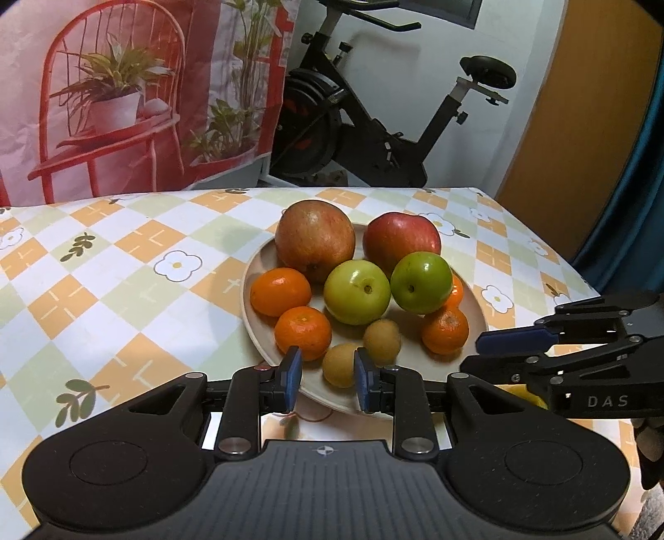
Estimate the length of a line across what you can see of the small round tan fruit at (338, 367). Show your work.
Actual size ≈ 2.6 cm
Opposite edges: (336, 386), (341, 343)
Size in pixels = √((341 - 336)² + (386 - 343)²) = 43 px
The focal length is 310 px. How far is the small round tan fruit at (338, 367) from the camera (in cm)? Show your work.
Depth = focal length · actual size / size in pixels = 310 · 2.6 / 43 = 18.7 cm
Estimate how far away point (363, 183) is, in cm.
131.0
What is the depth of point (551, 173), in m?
0.64
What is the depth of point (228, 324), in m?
0.22
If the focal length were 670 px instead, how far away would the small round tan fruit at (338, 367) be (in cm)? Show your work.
Depth = focal length · actual size / size in pixels = 670 · 2.6 / 43 = 40.5 cm
